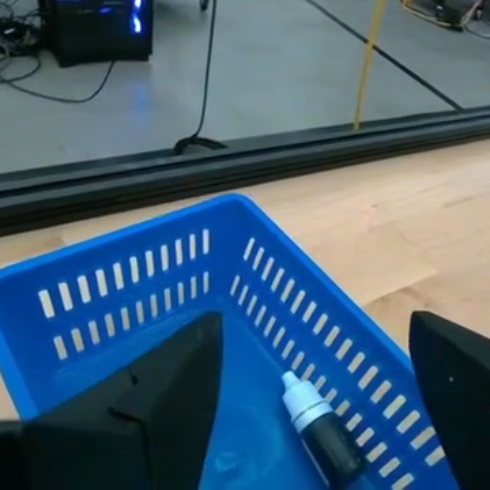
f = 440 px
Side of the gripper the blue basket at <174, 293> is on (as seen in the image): left
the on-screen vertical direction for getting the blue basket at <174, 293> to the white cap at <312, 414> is down
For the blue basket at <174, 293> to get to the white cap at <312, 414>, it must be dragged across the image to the right.
